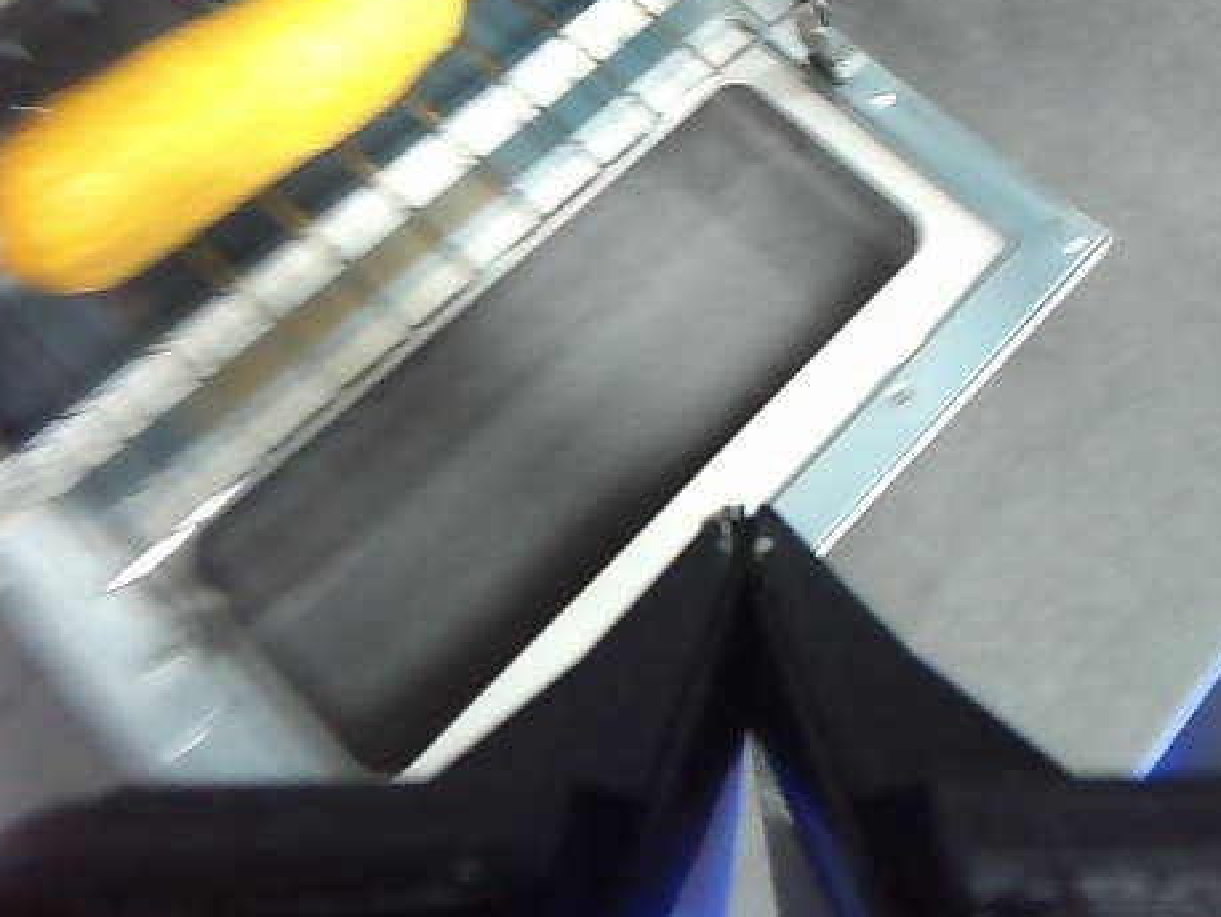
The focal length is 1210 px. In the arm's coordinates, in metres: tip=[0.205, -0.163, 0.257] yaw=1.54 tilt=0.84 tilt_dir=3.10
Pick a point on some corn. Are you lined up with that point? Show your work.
Corn: pixel (166, 139)
Spot straight below the gripper: (747, 815)
Gap right in the picture ≈ -0.136 m
Gap up in the picture ≈ 0.137 m
Picture right, in the arm's axes = (cos(yaw), sin(yaw)) = (cos(1.54), sin(1.54)) = (0.031, 1.000)
Picture up, in the arm's axes = (-sin(yaw), cos(yaw)) = (-1.000, 0.031)
Move = gap right × picture right + gap up × picture up = -0.136 × (0.031, 1.000) + 0.137 × (-1.000, 0.031) = (-0.141, -0.132) m
Goal = tip + move = (0.205, -0.163) + (-0.141, -0.132) = (0.064, -0.295) m
Distance to move = √((-0.141)² + (-0.132)²) = 0.193 m
Lined up (within 0.02 m)? 0.193 ≥ 0.02, so no
